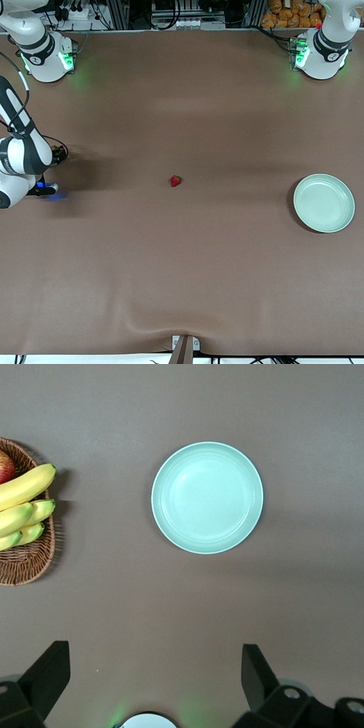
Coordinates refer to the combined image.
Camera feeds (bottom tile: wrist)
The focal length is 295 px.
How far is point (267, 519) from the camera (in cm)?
55.9
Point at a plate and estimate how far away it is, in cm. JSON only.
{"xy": [207, 498], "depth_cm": 54.7}
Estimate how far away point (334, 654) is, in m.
0.624
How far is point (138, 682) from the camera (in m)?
0.661
